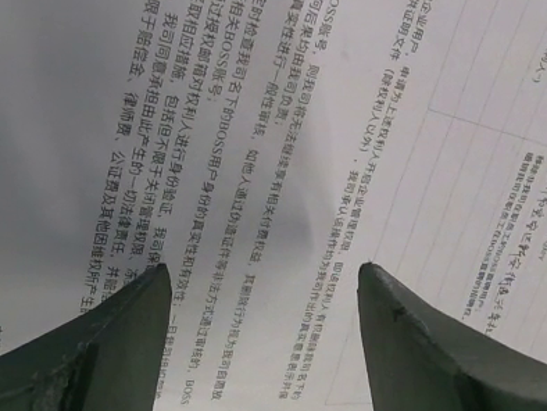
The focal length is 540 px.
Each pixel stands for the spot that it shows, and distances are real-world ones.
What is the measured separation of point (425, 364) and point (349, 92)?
0.086 m

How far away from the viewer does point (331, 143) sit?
0.504 ft

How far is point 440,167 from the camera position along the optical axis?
0.554 ft

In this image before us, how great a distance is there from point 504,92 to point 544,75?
0.016 meters

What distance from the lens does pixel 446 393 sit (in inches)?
2.99

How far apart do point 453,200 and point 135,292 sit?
106mm

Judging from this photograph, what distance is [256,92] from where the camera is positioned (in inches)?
5.53

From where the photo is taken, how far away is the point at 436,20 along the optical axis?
152mm

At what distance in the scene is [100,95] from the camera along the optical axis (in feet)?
0.419

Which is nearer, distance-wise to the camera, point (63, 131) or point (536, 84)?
point (63, 131)

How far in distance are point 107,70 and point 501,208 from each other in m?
0.133

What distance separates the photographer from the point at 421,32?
0.499 feet

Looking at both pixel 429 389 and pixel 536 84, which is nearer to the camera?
pixel 429 389

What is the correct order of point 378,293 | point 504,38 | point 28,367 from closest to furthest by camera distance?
point 28,367, point 378,293, point 504,38

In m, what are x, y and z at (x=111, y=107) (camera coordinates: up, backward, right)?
(0.023, -0.130, -0.039)

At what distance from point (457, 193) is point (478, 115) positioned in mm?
25

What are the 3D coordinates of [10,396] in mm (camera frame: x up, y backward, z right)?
(-23, -63, -31)

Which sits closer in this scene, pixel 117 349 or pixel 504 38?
pixel 117 349

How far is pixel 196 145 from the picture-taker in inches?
5.51

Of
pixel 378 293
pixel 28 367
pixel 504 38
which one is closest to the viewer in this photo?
pixel 28 367

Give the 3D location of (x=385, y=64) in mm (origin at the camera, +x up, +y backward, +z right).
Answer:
(39, -151, 31)

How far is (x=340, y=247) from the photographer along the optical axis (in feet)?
0.548
